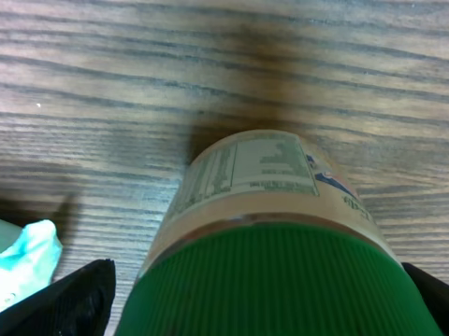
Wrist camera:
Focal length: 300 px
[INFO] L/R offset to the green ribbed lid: right 0.2in
